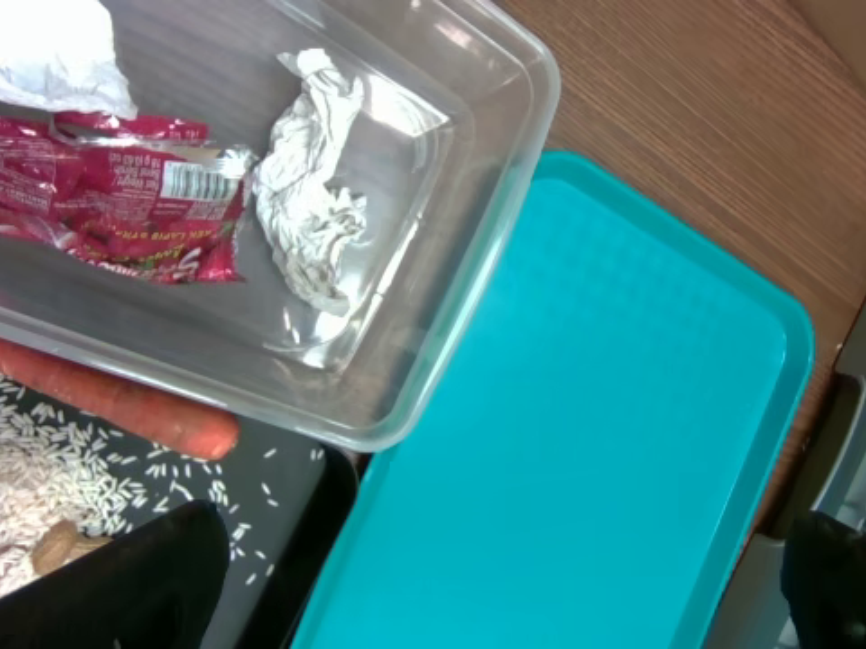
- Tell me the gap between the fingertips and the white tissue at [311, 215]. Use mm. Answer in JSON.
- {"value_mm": 228}
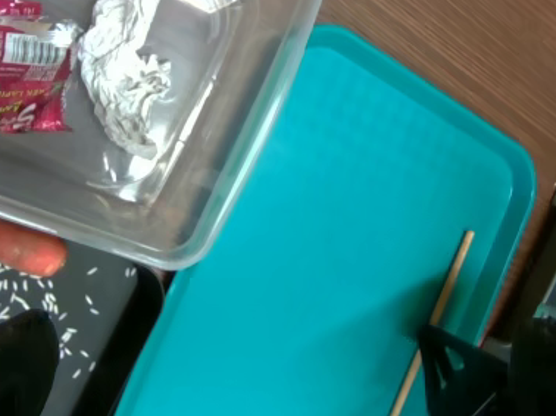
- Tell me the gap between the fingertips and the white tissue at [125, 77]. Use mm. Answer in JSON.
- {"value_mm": 228}
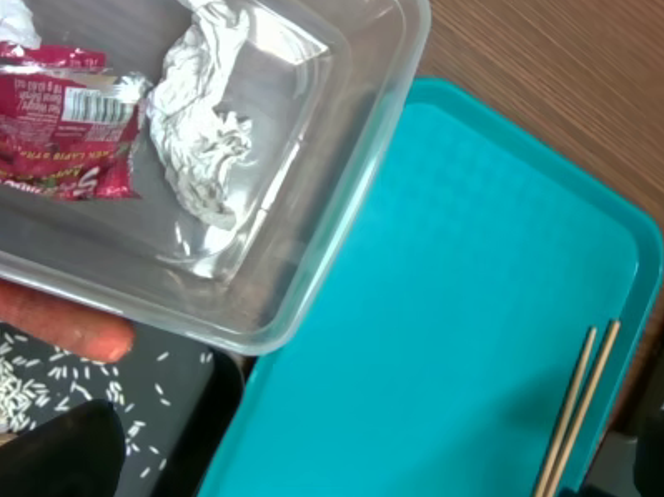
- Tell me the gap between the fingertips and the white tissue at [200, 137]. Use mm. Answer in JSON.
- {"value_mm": 228}
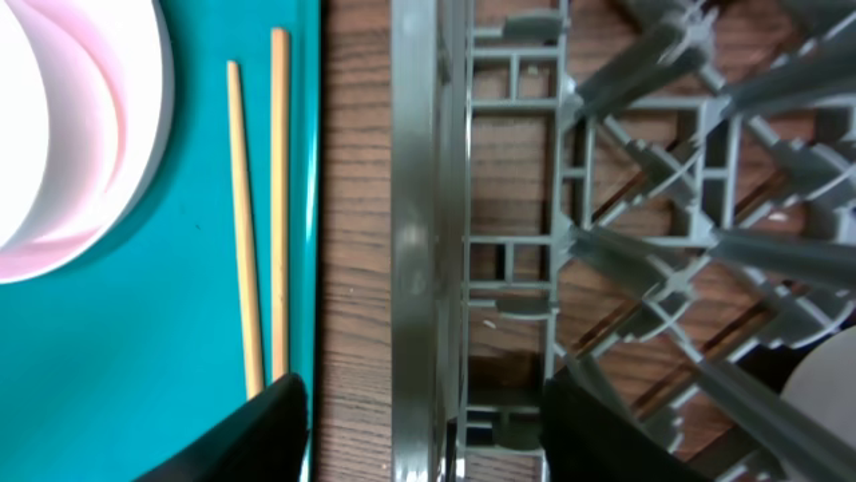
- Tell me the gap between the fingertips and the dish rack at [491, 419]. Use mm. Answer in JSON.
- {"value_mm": 102}
